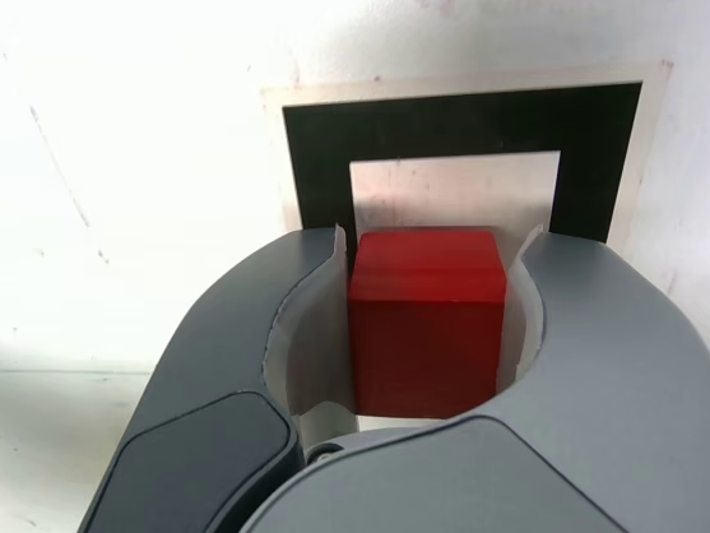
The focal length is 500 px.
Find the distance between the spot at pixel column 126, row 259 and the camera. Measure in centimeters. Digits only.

18.1

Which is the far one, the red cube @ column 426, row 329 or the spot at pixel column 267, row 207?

spot at pixel column 267, row 207

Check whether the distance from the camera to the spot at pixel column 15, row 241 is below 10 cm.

No

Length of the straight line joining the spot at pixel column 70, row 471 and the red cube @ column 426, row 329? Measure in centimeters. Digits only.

24.6

